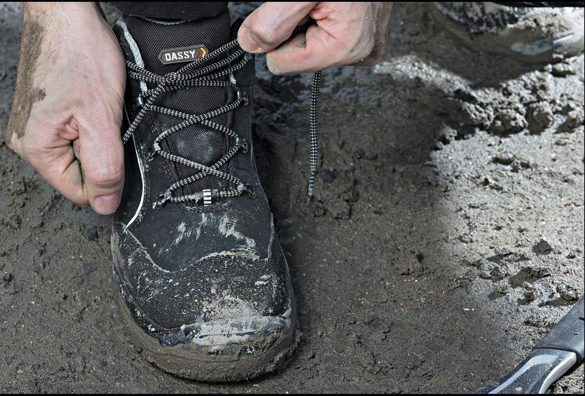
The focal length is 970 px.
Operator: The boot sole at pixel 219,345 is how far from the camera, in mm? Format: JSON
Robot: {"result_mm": 544}
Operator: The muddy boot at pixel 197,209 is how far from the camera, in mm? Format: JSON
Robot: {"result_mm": 600}
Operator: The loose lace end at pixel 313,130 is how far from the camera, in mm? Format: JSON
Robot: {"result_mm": 671}
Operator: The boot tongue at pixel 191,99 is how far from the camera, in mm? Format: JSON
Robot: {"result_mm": 617}
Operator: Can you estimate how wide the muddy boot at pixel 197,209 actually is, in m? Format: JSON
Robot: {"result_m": 0.095}
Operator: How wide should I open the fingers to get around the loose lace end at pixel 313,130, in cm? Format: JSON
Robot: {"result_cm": 0.5}
